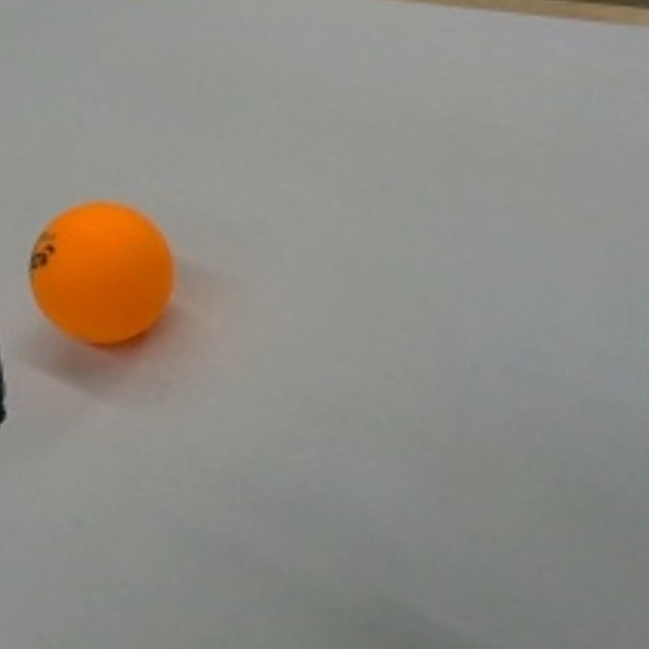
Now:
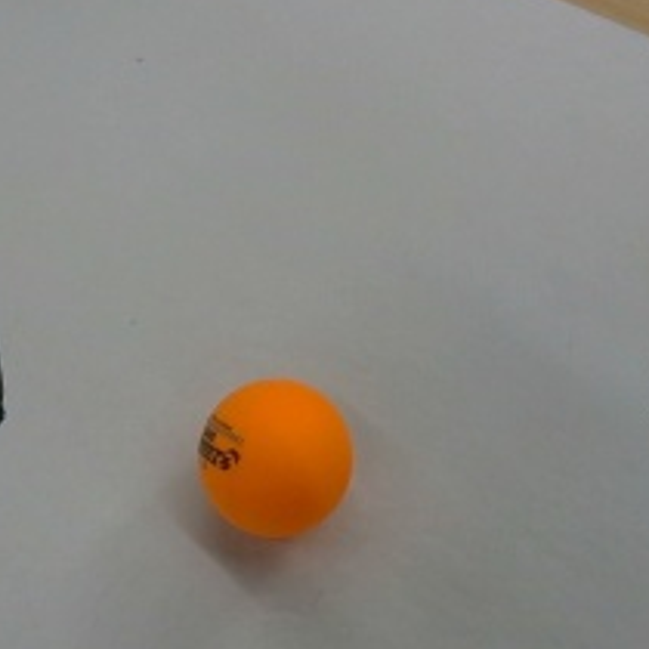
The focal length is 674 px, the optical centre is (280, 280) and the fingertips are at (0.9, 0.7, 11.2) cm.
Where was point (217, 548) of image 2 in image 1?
[62, 370]
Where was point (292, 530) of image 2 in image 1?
[124, 330]
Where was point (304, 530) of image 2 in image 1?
[140, 337]
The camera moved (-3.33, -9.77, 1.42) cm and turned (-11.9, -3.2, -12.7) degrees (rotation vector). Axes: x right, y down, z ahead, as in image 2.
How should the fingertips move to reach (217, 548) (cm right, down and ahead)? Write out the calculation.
Same point in image 1: (62, 370)
Lens distortion: small
With the camera's turn undone = (62, 370) rotated by (11.9, 3.2, 12.7) degrees = (104, 185)
Shift in y = 185 - 548 = -363 px
Pixels from centre = 185 - 280 = -95 px
Depth = (focal length * move down - pixels from centre * move ahead) / shift = (674 * (-9.77) - (-95) * 1.42) / (-363) = (-6584.98 - (-134.9)) / (-363) = -6450.08 / (-363) = 17.8 cm
Right of the camera = (x - centre x) * depth / focal length = (217 - 280) * 17.8 / 674 = -1.7 cm
Down from the camera = (y - centre y) * depth / focal length = (548 - 280) * 17.8 / 674 = 7.1 cm
Offset = (right, down, depth) - fingertips = (-1.7, 7.1, 17.8) - (0.9, 0.7, 11.2) = (-2.6, 6.4, 6.6) cm
Between the fingers? no
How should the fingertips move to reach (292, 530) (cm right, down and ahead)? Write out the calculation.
Same point in image 1: (124, 330)
Lens distortion: small
With the camera's turn undone = (124, 330) rotated by (11.9, 3.2, 12.7) degrees = (170, 159)
Shift in y = 159 - 530 = -371 px
Pixels from centre = 159 - 280 = -121 px
Depth = (focal length * move down - pixels from centre * move ahead) / shift = (674 * (-9.77) - (-121) * 1.42) / (-371) = (-6584.98 - (-171.82)) / (-371) = -6413.16 / (-371) = 17.3 cm
Right of the camera = (x - centre x) * depth / focal length = (292 - 280) * 17.3 / 674 = 0.3 cm
Down from the camera = (y - centre y) * depth / focal length = (530 - 280) * 17.3 / 674 = 6.4 cm
Offset = (right, down, depth) - fingertips = (0.3, 6.4, 17.3) - (0.9, 0.7, 11.2) = (-0.6, 5.7, 6.1) cm
Between the fingers? no
